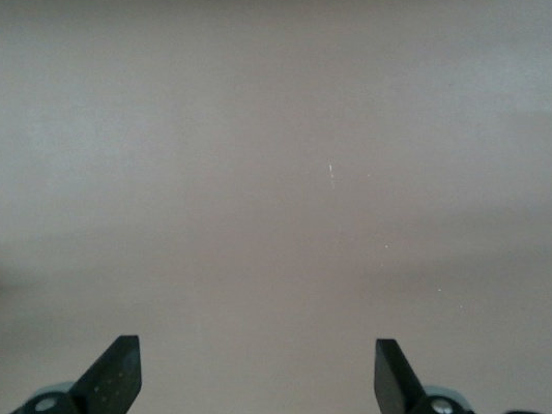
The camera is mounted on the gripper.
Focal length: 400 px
- lens-to-spot at pixel (426,349) distance (inches): 23.0
- lens-to-spot at pixel (395,26) distance (inches): 20.9
- lens-to-spot at pixel (291,366) distance (inches): 23.4
- lens-to-spot at pixel (297,169) distance (inches): 22.0
- lens-to-spot at pixel (27,388) distance (inches): 24.0
- lens-to-spot at pixel (354,334) distance (inches): 23.1
- est. distance the spot at pixel (426,349) to the spot at pixel (395,26) (inches): 18.2
- depth of the spot at pixel (316,324) (inches): 23.1
